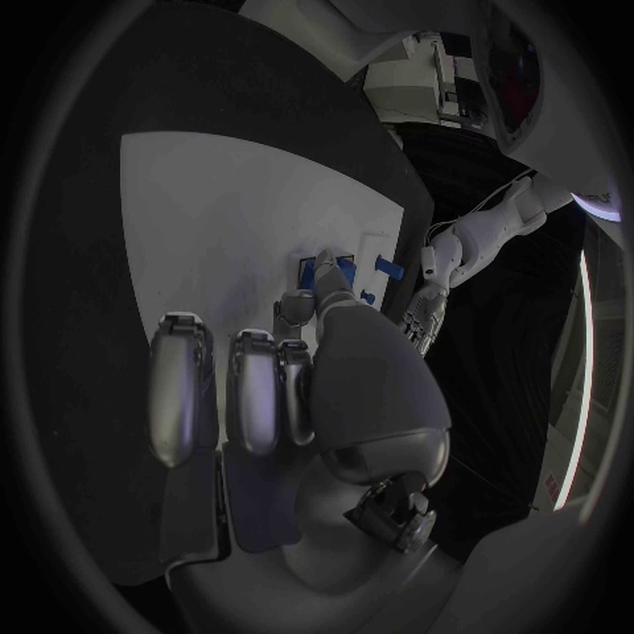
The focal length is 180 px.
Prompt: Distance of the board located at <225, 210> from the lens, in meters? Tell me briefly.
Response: The camera is separated from the board located at <225, 210> by 0.101 m.

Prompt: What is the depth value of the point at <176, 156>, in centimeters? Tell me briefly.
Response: The point at <176, 156> sits 6.7 cm from the camera.

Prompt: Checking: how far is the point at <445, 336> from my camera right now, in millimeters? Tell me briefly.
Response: The distance from the camera to the point at <445, 336> is 750 mm.

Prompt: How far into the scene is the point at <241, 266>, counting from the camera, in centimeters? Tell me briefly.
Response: The camera sees the point at <241, 266> at a depth of 12.4 cm.

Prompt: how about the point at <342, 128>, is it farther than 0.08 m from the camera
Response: yes

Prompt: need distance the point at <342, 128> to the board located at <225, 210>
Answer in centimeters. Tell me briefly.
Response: Between the point at <342, 128> and the board located at <225, 210>, the distance is 13.9 cm.

